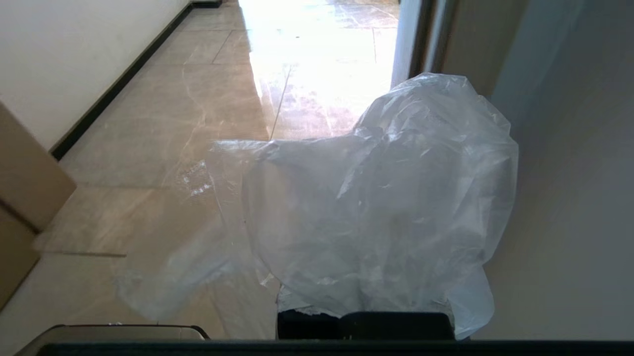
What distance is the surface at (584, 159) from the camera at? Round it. 34 cm.
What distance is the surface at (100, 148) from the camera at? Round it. 119 cm.
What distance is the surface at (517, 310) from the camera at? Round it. 46 cm.
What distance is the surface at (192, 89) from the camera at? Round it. 145 cm.
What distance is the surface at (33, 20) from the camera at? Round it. 106 cm.
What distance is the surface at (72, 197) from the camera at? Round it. 103 cm.
